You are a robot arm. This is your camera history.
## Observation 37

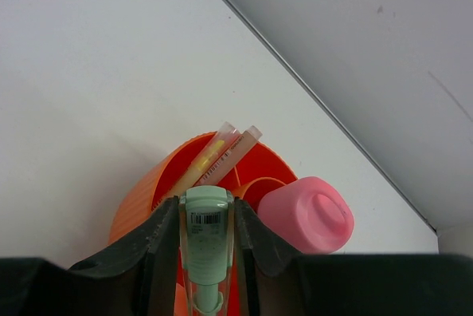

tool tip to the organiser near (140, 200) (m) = 0.057
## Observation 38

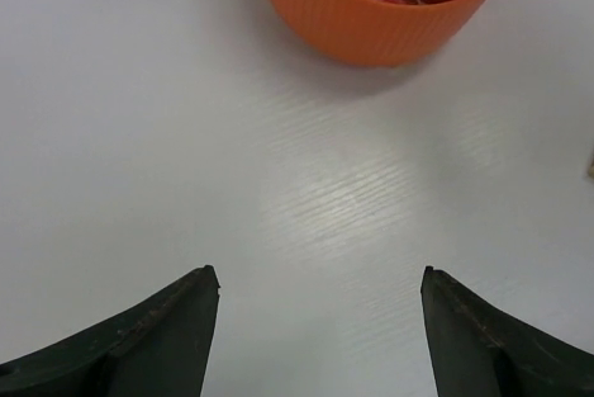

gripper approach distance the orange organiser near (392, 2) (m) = 0.175
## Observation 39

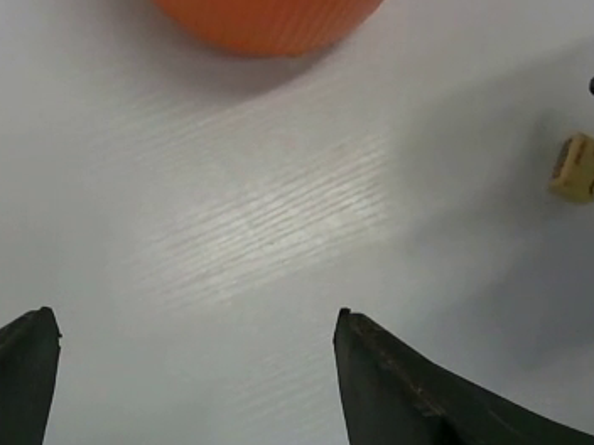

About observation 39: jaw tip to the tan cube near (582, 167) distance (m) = 0.289
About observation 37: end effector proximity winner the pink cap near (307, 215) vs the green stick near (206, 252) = green stick
